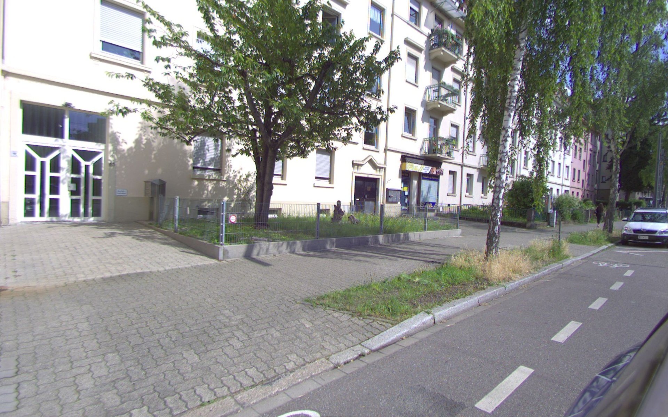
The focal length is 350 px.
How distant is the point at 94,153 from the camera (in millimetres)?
10396

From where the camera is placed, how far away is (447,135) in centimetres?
2410

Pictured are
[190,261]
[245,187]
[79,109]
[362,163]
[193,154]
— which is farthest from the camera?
[362,163]

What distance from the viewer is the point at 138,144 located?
1103 centimetres

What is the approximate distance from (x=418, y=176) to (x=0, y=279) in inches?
793

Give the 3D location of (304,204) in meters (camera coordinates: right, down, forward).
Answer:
(-1.14, 0.02, 15.67)

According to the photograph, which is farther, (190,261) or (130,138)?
(130,138)

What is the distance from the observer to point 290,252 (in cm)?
774

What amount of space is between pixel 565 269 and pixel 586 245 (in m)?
5.93

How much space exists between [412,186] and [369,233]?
40.9 ft

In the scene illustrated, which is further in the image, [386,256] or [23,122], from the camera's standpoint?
[23,122]

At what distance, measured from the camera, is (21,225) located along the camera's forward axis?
344 inches

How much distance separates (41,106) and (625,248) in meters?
19.6

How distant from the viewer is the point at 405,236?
433 inches

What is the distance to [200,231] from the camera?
8170mm

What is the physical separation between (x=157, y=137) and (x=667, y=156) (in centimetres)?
5585

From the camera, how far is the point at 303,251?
795 cm

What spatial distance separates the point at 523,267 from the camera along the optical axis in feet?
24.0

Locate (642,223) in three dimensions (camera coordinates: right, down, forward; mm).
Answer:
(12984, 747, 14355)

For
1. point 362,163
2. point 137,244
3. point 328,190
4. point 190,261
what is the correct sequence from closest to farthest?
point 190,261, point 137,244, point 328,190, point 362,163

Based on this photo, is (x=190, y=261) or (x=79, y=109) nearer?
(x=190, y=261)

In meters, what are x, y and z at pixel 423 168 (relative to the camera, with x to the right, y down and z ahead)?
(5.84, -2.19, 21.45)

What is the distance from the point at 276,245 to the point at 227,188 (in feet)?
21.0
